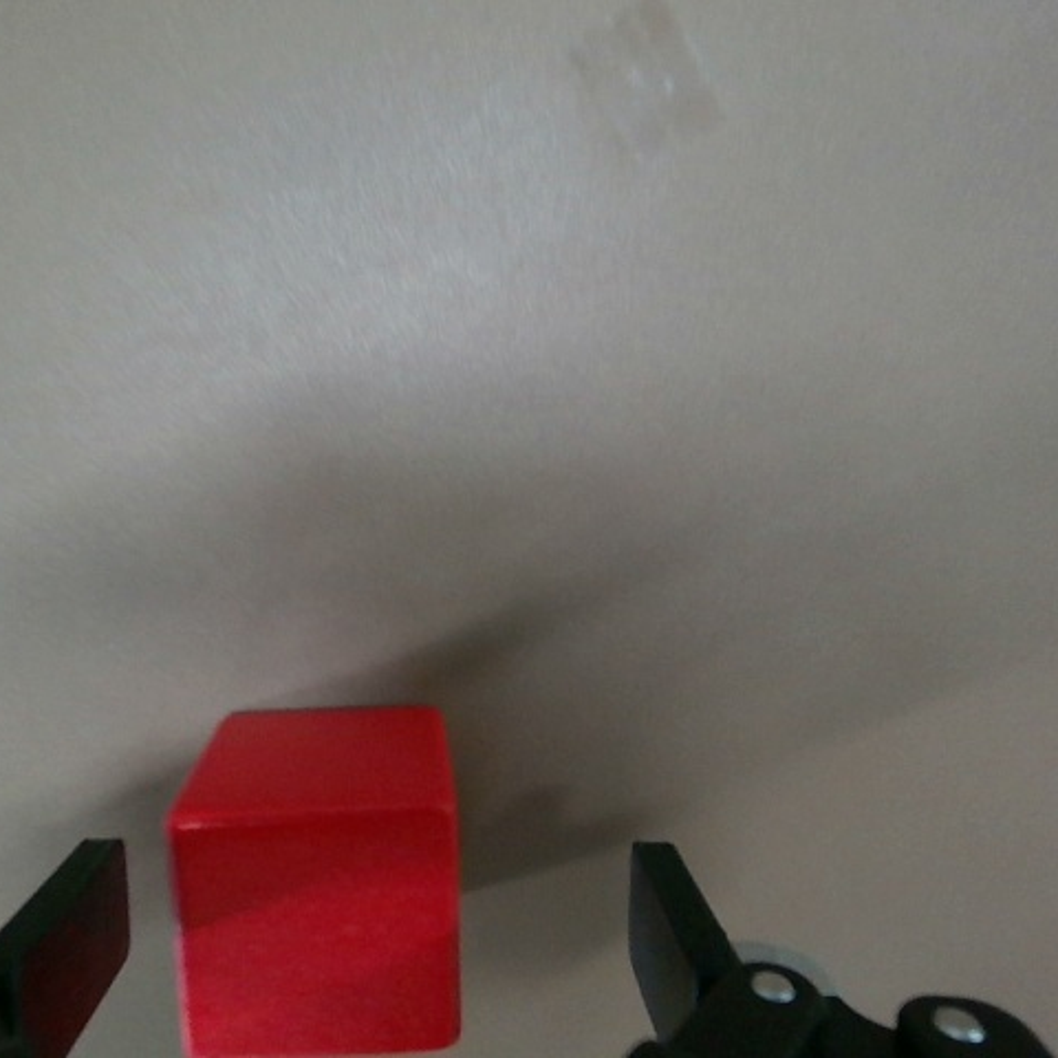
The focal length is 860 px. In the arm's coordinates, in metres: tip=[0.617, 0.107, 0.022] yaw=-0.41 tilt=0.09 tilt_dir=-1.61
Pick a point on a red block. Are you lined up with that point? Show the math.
Red block: pixel (314, 878)
Spot straight below the gripper: (380, 861)
Error right in the image ≈ -0.011 m
Error up in the image ≈ 0.010 m
Image right, in the arm's axes = (cos(yaw), sin(yaw)) = (cos(-0.41), sin(-0.41)) = (0.917, -0.399)
Image up, in the arm's axes = (-sin(yaw), cos(yaw)) = (0.399, 0.917)
Move = error right × image right + error up × image up = -0.011 × (0.917, -0.399) + 0.010 × (0.399, 0.917) = (-0.006, 0.014) m
Target = tip + move = (0.617, 0.107) + (-0.006, 0.014) = (0.611, 0.121) m
Distance to move = √((-0.006)² + 0.014²) = 0.015 m
Lined up (within 0.02 m)? 0.015 < 0.02, so yes
